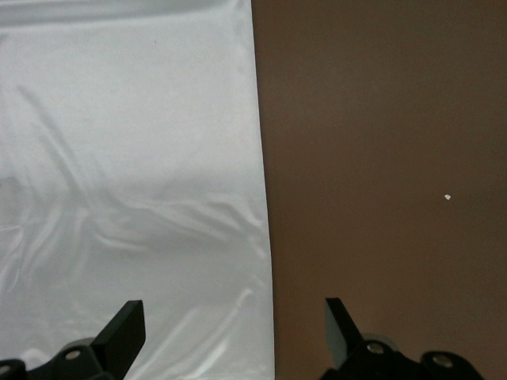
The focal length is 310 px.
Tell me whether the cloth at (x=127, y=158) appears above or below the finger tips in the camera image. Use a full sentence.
In the camera image, the cloth at (x=127, y=158) is above the finger tips.

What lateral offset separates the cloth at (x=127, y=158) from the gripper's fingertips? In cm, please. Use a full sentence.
The off-center distance of the cloth at (x=127, y=158) from the gripper centerline is 19.2 centimetres left.

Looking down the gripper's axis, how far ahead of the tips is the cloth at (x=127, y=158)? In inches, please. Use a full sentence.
The approach-axis offset between the TCP and the cloth at (x=127, y=158) is 13.4 inches.

